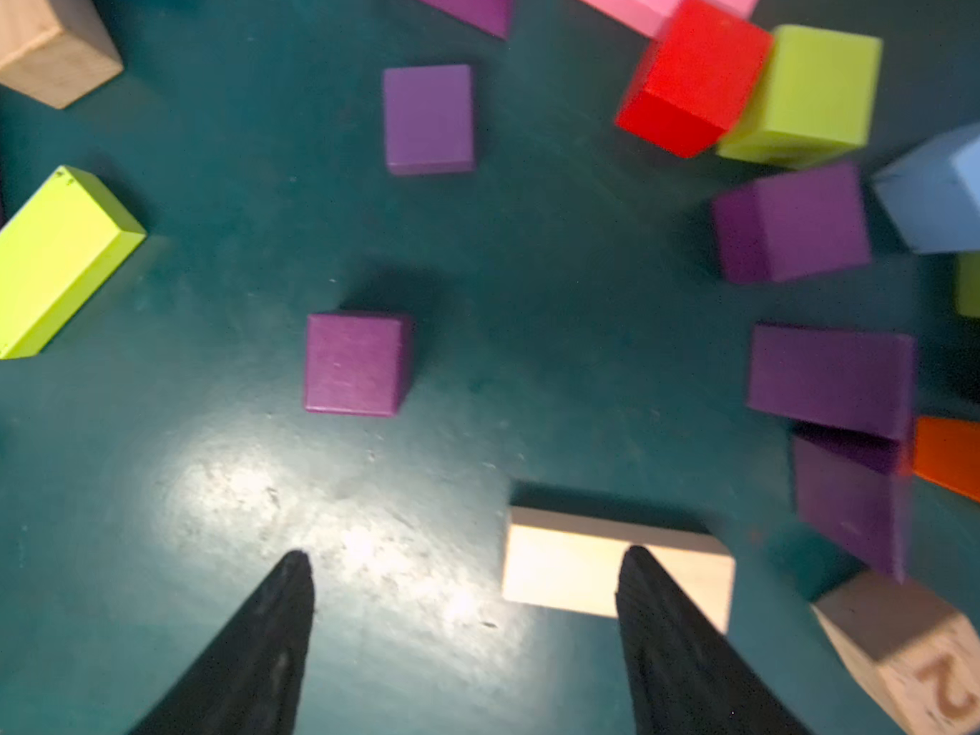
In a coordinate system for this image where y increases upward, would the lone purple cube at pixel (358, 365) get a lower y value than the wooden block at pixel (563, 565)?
No.

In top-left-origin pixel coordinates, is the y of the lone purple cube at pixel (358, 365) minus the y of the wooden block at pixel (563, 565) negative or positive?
Negative.

